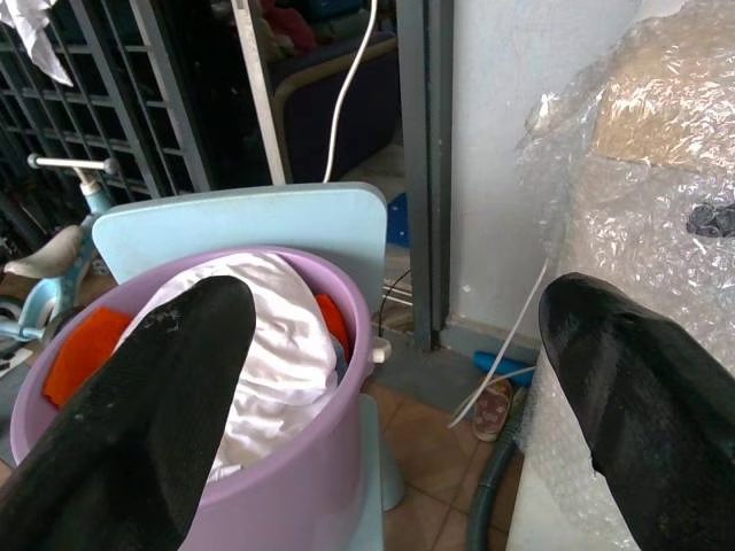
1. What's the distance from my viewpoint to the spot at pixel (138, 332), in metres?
0.072 m
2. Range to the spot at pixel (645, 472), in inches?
2.7 in
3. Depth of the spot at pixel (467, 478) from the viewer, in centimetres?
86.9 cm
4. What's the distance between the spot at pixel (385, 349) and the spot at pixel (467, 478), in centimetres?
55.3 cm
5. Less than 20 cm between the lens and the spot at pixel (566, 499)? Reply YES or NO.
NO
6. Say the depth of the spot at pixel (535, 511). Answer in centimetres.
45.3 cm
